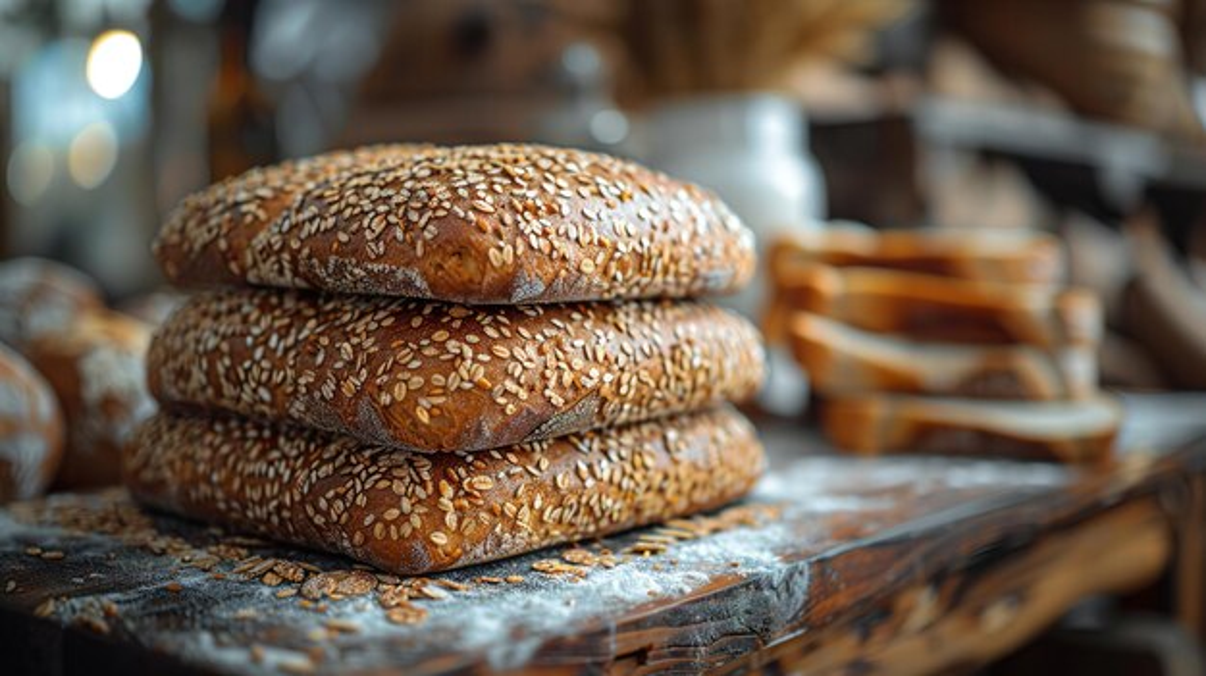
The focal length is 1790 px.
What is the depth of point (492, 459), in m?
0.590
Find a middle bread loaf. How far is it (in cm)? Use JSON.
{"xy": [449, 364], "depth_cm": 57.4}
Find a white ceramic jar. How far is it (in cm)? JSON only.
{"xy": [748, 185], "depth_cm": 95.8}
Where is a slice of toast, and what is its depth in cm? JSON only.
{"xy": [944, 307], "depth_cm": 87.8}
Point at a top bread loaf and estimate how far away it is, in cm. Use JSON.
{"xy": [461, 226], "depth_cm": 57.2}
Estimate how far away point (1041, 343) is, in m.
0.863
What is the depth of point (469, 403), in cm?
57.1
